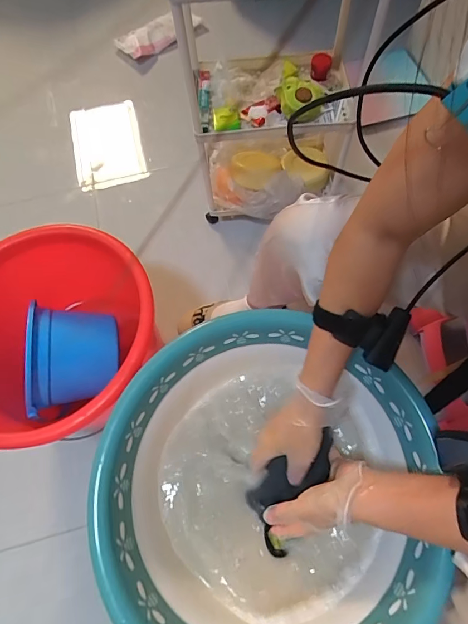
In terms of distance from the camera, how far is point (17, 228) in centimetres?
119.5

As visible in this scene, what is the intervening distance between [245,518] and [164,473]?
0.119 metres

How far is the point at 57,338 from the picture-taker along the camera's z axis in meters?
0.697

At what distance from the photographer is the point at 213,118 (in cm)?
74.5

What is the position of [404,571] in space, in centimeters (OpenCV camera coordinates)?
(17.8, 26.8, 42.2)

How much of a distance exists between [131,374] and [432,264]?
1.403 ft

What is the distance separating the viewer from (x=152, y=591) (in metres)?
0.435

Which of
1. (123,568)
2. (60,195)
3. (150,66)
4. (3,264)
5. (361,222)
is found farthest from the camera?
(150,66)

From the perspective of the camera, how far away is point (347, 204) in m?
0.441

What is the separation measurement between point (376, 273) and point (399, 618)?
1.089 feet

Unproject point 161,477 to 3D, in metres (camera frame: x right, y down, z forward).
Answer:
(-0.094, 0.215, 0.534)

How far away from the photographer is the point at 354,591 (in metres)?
0.462

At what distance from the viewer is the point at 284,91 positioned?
715 millimetres

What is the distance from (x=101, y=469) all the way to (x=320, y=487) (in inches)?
9.25

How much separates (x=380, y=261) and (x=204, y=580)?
41.7 centimetres

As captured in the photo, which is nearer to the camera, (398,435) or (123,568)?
(123,568)

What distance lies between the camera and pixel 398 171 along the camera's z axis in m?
0.301

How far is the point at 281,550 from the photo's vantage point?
50.8 centimetres

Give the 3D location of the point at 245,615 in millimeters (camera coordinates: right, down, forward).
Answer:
(14, 343, 471)

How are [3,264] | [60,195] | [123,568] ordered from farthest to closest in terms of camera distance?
[60,195]
[3,264]
[123,568]

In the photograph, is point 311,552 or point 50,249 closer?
point 311,552

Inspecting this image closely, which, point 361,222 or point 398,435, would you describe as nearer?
point 361,222

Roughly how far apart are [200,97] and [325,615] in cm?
85.2
